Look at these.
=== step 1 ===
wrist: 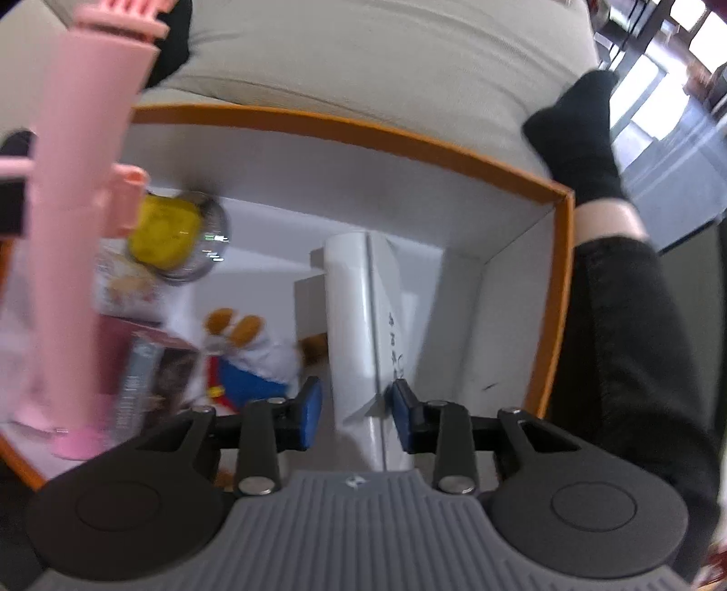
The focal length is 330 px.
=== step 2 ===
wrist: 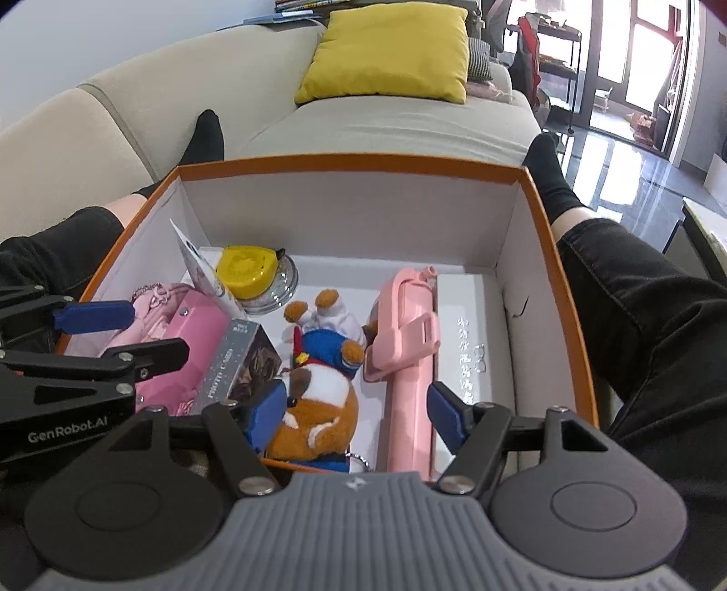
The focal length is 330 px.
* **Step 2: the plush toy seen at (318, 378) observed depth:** 7.5 inches
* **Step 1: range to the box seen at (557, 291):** 4.9 inches
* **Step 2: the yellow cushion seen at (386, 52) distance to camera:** 25.9 inches
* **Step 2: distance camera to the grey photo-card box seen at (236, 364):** 7.9 inches
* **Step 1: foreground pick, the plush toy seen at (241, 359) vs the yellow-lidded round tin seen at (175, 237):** The plush toy
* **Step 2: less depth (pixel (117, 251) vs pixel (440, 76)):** Pixel (117, 251)
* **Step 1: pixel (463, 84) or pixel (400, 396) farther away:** Pixel (463, 84)
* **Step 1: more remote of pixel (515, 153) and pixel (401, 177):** Pixel (515, 153)
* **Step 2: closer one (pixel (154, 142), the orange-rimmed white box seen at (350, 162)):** The orange-rimmed white box seen at (350, 162)
